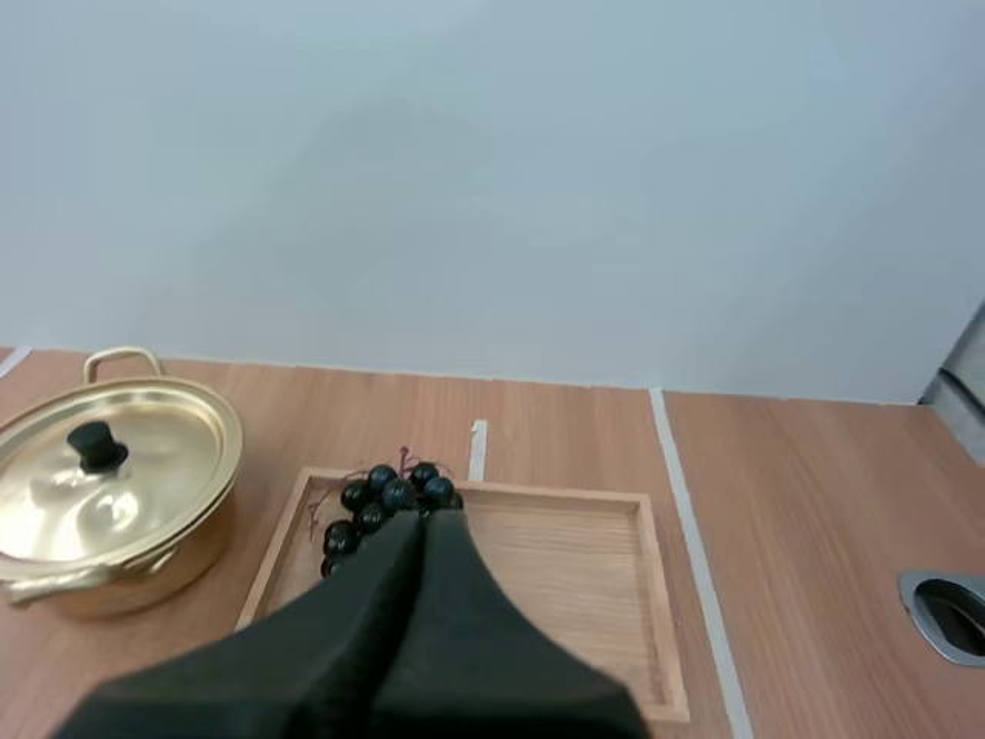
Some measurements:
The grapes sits 37.6 cm from the camera.
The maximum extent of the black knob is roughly 3.3 cm.
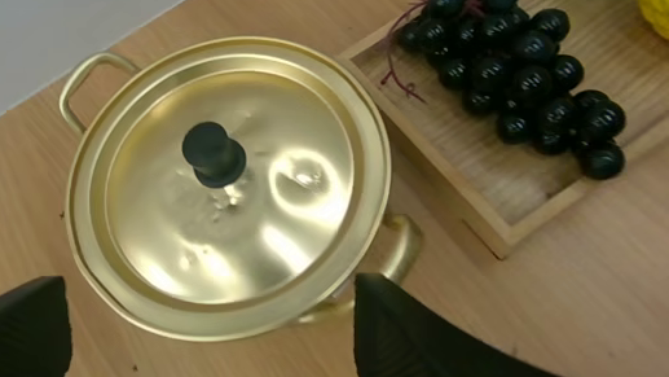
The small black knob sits 23.4 cm from the camera.
